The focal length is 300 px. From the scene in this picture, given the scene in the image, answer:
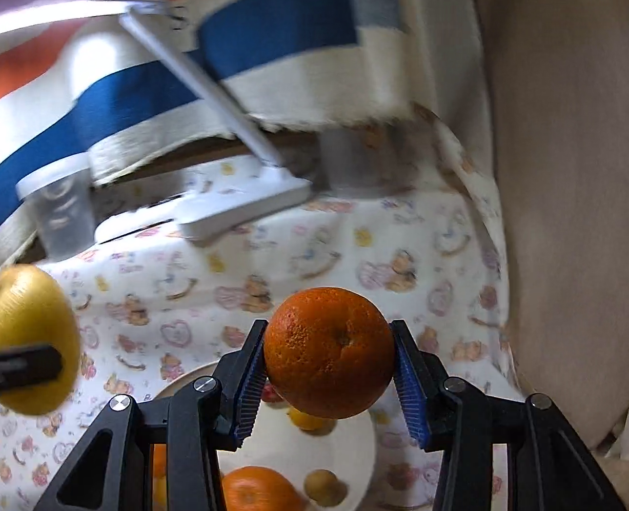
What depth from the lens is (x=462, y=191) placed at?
0.262m

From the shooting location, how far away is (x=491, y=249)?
0.835 ft

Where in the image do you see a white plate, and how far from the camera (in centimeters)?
[359, 438], 18.2 centimeters

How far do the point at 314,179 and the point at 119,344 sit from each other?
290 millimetres

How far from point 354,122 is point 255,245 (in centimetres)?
13.1

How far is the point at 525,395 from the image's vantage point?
203mm

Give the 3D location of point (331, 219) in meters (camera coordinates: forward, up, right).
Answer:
(0.256, 0.031, 0.014)

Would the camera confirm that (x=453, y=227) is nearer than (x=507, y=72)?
No

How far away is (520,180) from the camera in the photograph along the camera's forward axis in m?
0.203

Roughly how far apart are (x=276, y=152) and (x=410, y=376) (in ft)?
0.804

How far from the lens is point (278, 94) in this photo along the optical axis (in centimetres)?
19.5

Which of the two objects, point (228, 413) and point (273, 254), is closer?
point (228, 413)

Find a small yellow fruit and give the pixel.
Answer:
[306,418]

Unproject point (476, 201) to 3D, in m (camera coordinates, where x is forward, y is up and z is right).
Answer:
(0.236, 0.047, 0.143)

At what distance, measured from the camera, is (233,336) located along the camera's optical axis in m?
0.279

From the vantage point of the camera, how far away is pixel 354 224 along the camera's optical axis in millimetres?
257

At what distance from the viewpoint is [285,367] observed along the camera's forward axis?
0.308 feet

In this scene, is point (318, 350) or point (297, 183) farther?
point (297, 183)

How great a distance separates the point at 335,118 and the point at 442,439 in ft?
0.618

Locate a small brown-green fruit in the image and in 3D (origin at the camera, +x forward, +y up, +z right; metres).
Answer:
(325, 486), at (0.145, -0.143, 0.005)
